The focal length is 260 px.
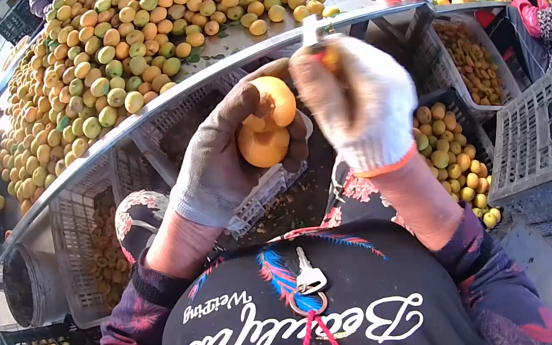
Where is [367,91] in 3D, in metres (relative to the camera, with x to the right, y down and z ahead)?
(0.063, -0.058, 0.171)

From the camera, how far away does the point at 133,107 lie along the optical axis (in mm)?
478

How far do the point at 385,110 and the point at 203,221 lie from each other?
0.184 m

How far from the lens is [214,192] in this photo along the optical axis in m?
0.228

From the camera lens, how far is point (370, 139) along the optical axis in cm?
18.6

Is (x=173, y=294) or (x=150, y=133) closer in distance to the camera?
(x=173, y=294)

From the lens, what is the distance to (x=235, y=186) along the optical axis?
237mm

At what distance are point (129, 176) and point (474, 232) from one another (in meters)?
0.899

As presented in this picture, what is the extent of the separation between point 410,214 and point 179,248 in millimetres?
219

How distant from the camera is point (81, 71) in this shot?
0.447m

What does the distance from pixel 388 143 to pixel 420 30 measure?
0.907m

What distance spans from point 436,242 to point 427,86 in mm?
878

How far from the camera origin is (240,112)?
205 millimetres

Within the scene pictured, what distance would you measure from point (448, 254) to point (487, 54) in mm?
1066

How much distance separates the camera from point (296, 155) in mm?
239

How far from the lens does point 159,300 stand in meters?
0.222

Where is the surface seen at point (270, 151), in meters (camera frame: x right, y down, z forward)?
(-0.005, -0.019, 0.237)

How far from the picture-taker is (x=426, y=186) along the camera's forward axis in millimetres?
204

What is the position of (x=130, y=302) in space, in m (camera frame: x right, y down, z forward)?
(-0.159, 0.133, 0.222)
